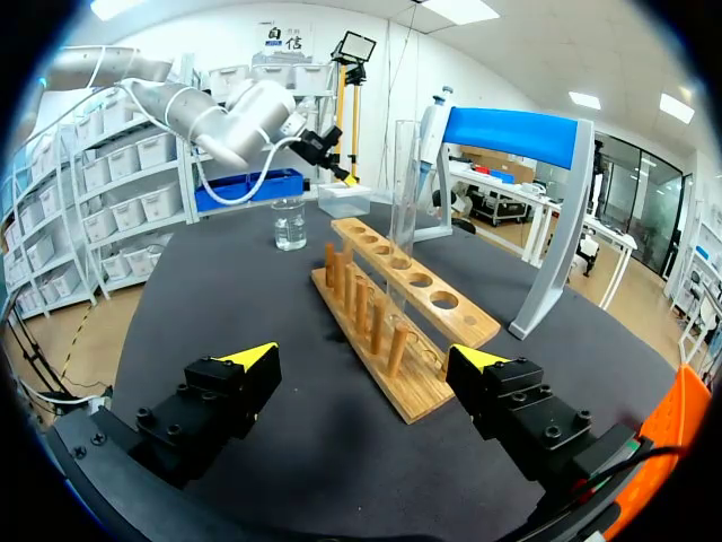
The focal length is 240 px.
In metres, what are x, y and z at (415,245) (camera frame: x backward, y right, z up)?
(-0.457, 0.097, 0.035)

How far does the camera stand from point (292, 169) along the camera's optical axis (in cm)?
197.8

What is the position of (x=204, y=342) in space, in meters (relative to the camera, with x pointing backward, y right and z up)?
(-0.217, -0.185, -0.091)

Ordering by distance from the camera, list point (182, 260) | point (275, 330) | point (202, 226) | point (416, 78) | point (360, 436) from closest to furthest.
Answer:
point (360, 436) < point (275, 330) < point (182, 260) < point (202, 226) < point (416, 78)

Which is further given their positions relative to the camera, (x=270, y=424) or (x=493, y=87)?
(x=493, y=87)

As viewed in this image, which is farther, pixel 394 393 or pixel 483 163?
pixel 483 163

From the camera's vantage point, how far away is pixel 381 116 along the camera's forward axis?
2.31 m

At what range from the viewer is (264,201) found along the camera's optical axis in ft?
5.27

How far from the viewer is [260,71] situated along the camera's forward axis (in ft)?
3.88

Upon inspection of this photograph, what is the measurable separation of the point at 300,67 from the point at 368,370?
6.501 feet

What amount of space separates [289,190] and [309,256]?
144.4 cm

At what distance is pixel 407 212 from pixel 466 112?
25.9 cm

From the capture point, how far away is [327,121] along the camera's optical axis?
1909 mm

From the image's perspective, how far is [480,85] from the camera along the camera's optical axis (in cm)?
265.9

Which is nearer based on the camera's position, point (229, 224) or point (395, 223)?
point (395, 223)

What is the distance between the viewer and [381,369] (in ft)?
0.64

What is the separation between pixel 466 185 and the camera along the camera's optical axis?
3106 mm

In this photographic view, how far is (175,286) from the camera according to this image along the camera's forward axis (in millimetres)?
303

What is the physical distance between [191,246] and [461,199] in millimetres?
3123

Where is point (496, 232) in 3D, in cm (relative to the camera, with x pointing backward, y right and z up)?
(-280.3, 173.9, 41.5)

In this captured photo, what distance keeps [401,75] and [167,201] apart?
2.73m

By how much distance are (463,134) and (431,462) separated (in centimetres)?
40.4

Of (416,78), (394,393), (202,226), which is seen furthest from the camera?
(416,78)
